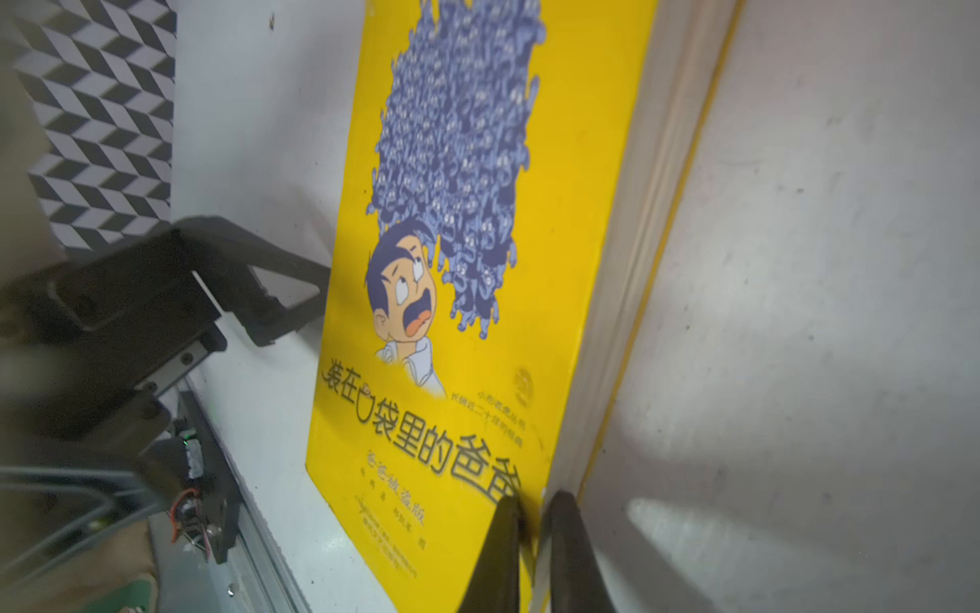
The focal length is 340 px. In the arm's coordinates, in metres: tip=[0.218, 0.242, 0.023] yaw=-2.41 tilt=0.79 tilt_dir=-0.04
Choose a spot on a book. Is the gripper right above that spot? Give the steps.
Book: at (525, 116)
Where the gripper would land: (535, 494)
Gap right in the image: about 0.013 m (measured in the arm's xy plane; from this camera angle, the point appears left of the landing spot)
Gap up in the image: about 0.096 m
Image right, in the arm's axes = (cos(yaw), sin(yaw)) = (cos(-2.41), sin(-2.41)) = (-0.744, -0.668)
Image up, in the arm's axes = (-sin(yaw), cos(yaw)) = (0.668, -0.744)
Move = gap right * image right + gap up * image up = 0.013 * (-0.744, -0.668) + 0.096 * (0.668, -0.744) = (0.054, -0.080) m
Goal = tip + move = (0.218, 0.242) + (0.054, -0.080) = (0.272, 0.162) m
Length of the move = sqrt(0.054^2 + (-0.080)^2) = 0.097 m
Lined up (within 0.02 m)? 0.097 >= 0.02, so no
